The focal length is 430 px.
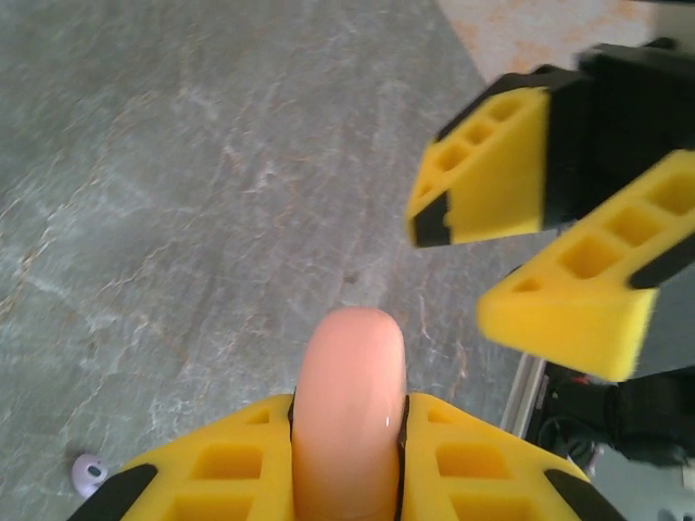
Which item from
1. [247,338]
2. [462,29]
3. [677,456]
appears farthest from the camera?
[462,29]

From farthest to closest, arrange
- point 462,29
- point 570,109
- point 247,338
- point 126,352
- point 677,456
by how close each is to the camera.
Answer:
point 462,29
point 677,456
point 247,338
point 126,352
point 570,109

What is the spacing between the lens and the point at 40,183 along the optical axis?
21.6 cm

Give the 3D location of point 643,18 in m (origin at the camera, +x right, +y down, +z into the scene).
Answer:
(0.327, -0.264, 0.461)

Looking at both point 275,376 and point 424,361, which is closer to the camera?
point 275,376

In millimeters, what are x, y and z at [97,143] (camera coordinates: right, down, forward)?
(-137, -66, 237)

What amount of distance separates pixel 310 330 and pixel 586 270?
217 mm

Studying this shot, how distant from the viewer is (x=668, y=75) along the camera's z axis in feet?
0.401

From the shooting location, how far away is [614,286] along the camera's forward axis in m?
0.094

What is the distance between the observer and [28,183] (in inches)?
8.38

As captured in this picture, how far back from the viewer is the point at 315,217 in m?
0.324

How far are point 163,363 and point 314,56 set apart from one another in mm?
267

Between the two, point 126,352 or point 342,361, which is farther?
point 126,352

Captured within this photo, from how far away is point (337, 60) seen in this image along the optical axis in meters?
0.371

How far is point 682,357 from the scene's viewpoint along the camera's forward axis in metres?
0.111

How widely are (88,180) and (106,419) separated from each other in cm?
12.7

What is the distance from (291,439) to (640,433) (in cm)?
43.6

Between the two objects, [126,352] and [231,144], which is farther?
[231,144]

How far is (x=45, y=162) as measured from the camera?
0.219 metres

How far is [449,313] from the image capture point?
0.404 metres

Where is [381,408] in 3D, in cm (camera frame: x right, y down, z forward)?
(0.7, 2.5, 7.3)

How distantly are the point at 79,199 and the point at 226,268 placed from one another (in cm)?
8.9

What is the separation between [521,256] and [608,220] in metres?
0.435
